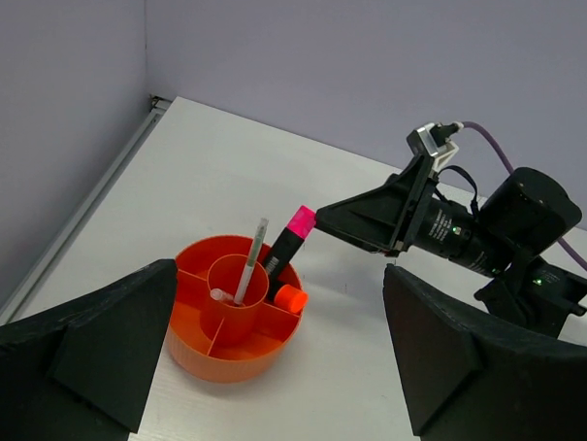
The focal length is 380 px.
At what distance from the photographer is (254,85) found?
69.0 centimetres

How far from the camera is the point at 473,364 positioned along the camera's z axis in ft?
0.238

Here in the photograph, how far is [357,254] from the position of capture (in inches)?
23.43

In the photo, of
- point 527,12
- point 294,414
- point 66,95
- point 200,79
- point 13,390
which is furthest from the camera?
point 200,79

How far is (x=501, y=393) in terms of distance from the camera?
0.063 m

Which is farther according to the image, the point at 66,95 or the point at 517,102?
the point at 517,102

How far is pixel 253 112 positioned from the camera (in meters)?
0.731

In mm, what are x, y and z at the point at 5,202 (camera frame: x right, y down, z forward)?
(-312, -19, 408)

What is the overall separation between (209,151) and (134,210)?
17.7 centimetres

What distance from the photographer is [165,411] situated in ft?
1.285

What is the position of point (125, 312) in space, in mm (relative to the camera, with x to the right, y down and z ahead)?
(-47, 26, 105)

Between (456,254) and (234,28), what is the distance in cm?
49.1

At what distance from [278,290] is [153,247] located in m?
0.201

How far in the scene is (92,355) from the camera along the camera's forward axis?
0.289 feet

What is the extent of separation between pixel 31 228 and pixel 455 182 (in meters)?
0.727

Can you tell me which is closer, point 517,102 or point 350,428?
point 350,428

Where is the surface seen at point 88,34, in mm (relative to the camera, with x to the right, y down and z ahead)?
(-258, -234, 479)

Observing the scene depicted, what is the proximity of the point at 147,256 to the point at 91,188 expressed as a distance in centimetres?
16.7

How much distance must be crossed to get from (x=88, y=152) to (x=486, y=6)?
0.610 meters

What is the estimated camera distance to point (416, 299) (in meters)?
0.107

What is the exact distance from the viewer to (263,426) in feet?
1.331

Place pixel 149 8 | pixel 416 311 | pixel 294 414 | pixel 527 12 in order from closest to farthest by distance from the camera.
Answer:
pixel 416 311 → pixel 294 414 → pixel 527 12 → pixel 149 8

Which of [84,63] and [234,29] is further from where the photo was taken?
[234,29]
